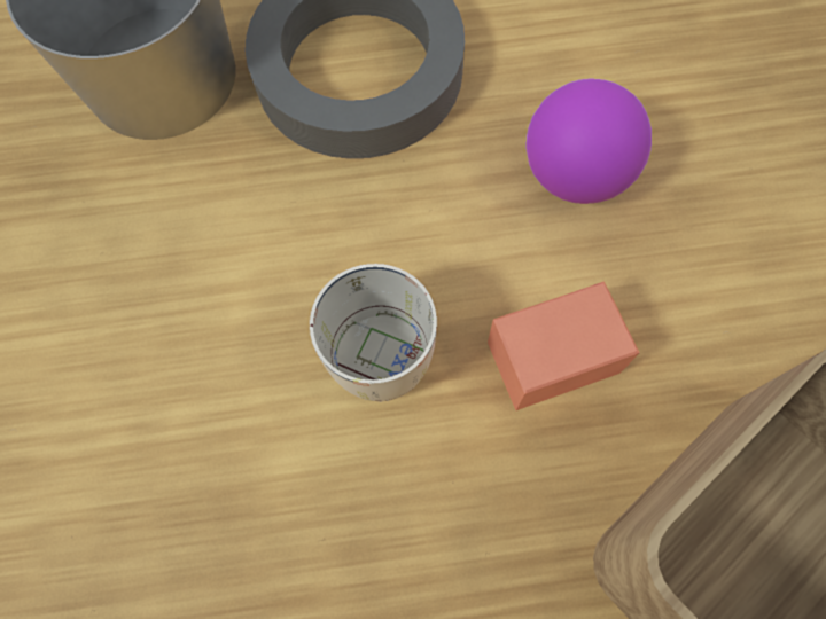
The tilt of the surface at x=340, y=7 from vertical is 0 deg.
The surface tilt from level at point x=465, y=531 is 0 deg.
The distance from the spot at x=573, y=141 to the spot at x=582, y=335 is 84 millimetres.
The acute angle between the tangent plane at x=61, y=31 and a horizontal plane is 85 deg.
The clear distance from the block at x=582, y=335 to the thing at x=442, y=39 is 112 millimetres.
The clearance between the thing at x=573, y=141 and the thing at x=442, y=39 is 46 millimetres.
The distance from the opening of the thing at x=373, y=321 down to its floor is 47 millimetres.
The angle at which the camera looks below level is 69 deg.
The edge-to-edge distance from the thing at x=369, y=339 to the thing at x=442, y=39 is 83 millimetres.
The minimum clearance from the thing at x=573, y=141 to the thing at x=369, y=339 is 83 millimetres.
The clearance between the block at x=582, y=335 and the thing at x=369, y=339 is 25 millimetres.
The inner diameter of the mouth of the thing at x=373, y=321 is 47 millimetres.
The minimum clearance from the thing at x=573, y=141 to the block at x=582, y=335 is 43 millimetres.
